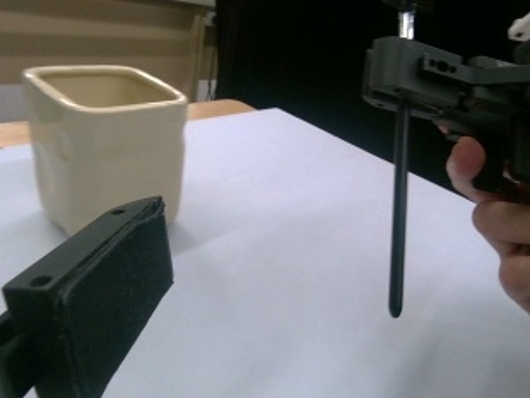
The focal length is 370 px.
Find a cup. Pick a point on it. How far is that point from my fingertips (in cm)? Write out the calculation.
Where the fingertips would meet: pixel (346, 229), depth ≈ 11.4 cm
Cup: pixel (106, 113), depth ≈ 21.2 cm
Forward = object depth - fingertip depth = 21.2 - 11.4 = 9.8 cm
Right of the fingertips ≈ -12.9 cm
Down from the fingertips ≈ -6.0 cm
Distance = sqrt(forward^2 + right^2 + down^2) = sqrt(9.8^2 + (-12.9)^2 + (-6.0)^2) = 17.3 cm
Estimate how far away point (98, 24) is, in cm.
140.6
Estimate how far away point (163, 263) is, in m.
0.089
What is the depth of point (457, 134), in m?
0.195
